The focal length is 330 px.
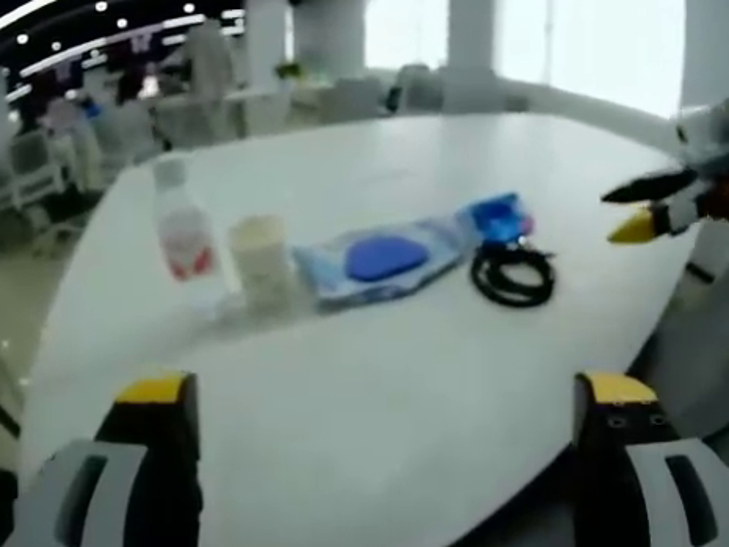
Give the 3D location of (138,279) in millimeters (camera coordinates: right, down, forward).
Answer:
(-316, 17, 389)

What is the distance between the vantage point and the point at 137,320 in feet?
1.065

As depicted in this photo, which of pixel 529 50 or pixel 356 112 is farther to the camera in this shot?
pixel 529 50

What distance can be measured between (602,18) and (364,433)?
9.229ft

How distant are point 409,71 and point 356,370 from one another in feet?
9.541

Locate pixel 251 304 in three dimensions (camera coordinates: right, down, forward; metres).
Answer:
(-0.124, 0.036, 0.351)

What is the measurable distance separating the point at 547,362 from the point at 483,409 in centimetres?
8.7

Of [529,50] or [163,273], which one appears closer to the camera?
[163,273]

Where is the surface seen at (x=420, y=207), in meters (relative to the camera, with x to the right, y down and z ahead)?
(0.097, -0.112, 0.558)

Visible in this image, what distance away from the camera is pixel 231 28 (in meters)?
4.414

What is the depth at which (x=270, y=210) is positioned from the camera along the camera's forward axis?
1.829 feet

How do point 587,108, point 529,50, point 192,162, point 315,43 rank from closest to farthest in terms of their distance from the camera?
point 192,162 < point 587,108 < point 529,50 < point 315,43

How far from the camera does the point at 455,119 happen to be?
1.287 meters

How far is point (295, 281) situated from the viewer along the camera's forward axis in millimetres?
393

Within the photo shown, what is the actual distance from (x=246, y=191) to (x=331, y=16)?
18.017 feet

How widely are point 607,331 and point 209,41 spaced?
282.7cm

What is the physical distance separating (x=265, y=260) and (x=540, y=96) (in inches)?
110.30

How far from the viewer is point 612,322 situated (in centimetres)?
30.5

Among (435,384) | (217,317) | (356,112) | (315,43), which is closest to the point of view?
(435,384)

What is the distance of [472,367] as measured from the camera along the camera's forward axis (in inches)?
11.13

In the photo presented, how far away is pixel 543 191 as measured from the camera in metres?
0.620

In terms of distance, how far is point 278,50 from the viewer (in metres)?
4.575

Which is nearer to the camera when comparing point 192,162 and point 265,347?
point 265,347
